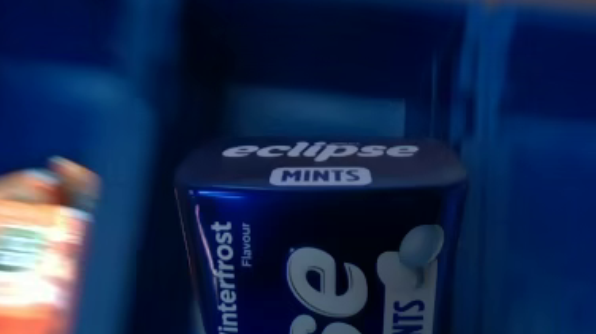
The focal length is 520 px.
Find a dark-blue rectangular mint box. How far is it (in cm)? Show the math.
Pixel: (324, 292)
Edges: (200, 300), (447, 300)
Apparent size = 447 - 200 = 247 px
True size ~ 3.4 cm
Depth = focal length * true size / apparent size = 520 * 3.4 / 247 = 7.2 cm
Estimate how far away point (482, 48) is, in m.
0.153
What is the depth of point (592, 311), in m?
0.215
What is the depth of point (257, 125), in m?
0.221
